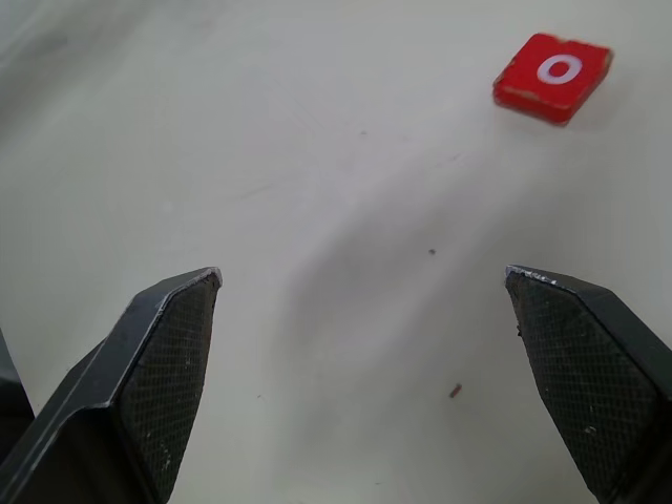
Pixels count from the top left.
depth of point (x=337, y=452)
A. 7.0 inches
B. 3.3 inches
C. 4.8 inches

C.

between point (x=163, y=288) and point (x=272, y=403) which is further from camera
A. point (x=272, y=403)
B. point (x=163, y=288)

A.

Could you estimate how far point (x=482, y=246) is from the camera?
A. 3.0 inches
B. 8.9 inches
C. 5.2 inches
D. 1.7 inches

C.

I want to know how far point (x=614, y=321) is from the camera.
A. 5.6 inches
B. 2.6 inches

B.

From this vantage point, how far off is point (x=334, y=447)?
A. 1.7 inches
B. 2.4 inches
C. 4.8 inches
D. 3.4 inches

C.

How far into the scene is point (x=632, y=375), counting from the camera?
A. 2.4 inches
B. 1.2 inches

A.

